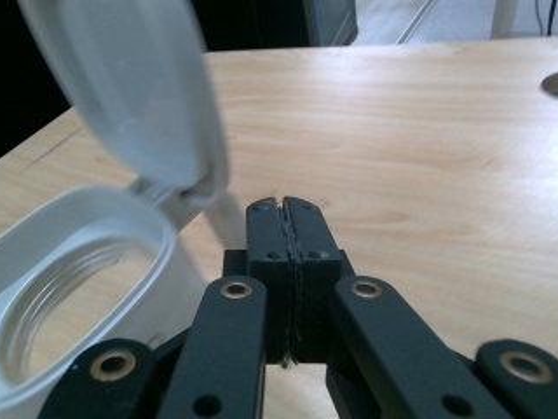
Q1. Camera distance of the spot at pixel (544, 185), in m?
A1. 0.23

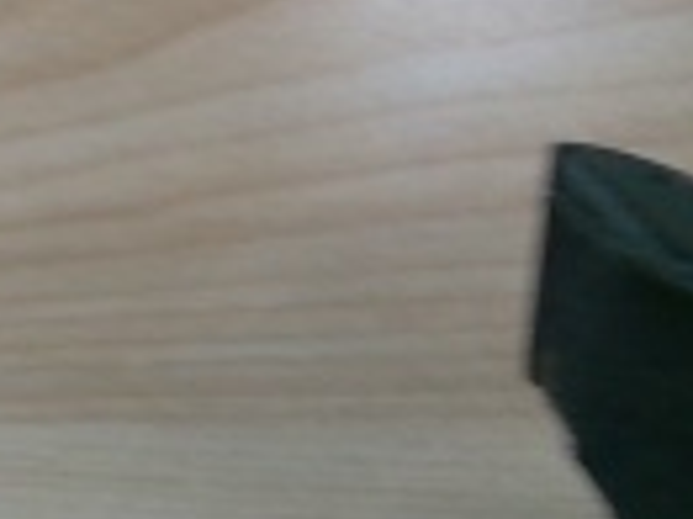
Q2. Camera distance of the spot at pixel (124, 50), in m?
A2. 0.18

